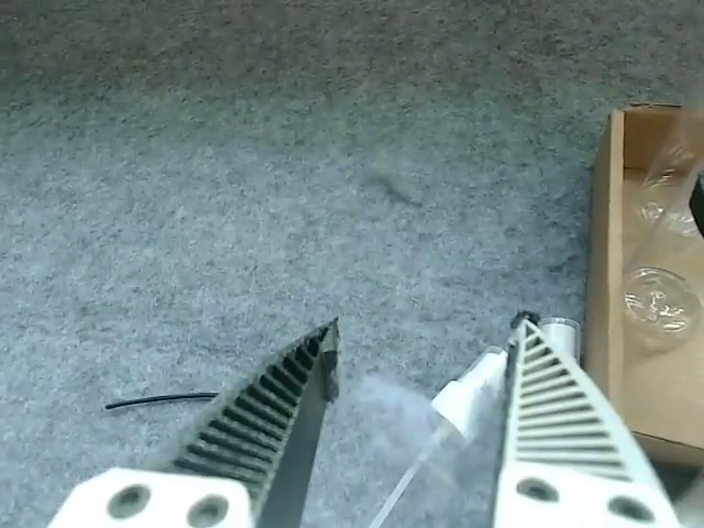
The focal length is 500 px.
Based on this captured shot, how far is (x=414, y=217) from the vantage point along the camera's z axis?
271 mm

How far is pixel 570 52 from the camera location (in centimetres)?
31.6

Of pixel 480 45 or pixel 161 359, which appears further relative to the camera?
pixel 480 45

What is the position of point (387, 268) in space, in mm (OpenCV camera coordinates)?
(19, 3, 258)

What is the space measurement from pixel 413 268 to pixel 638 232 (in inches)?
4.43

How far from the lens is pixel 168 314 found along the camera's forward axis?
26.2cm

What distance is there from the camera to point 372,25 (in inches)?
13.82

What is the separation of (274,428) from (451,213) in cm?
19.6

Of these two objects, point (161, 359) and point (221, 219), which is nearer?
point (161, 359)

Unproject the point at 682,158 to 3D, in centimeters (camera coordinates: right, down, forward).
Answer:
(15.7, -5.0, 23.7)

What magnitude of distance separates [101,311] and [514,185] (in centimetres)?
23.4

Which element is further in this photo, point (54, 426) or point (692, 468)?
point (54, 426)

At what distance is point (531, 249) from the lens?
25.3 cm

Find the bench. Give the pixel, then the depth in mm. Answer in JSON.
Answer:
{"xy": [276, 165], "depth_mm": 302}

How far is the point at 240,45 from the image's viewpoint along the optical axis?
35.9 centimetres

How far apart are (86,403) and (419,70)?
273 millimetres

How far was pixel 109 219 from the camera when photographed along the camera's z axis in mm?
298

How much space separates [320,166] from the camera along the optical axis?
0.974ft
